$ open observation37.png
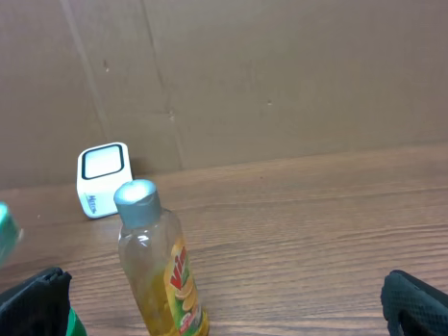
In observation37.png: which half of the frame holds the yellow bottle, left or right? Left.
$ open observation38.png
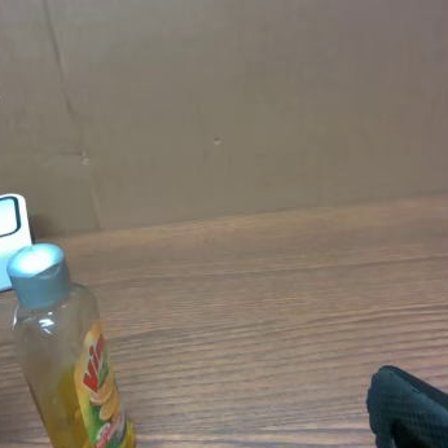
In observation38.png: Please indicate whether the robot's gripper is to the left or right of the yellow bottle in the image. Right.
